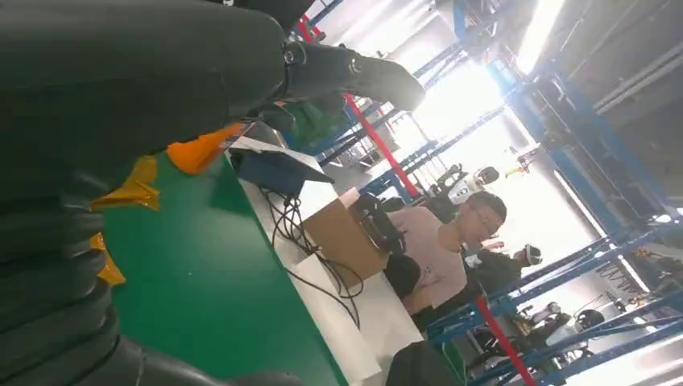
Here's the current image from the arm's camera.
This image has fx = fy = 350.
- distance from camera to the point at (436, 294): 1.409 metres
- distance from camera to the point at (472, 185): 3.871 metres
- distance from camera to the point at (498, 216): 1.372 metres
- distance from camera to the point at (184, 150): 0.592 metres
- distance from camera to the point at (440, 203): 3.984 metres
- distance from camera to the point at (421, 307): 1.420 metres
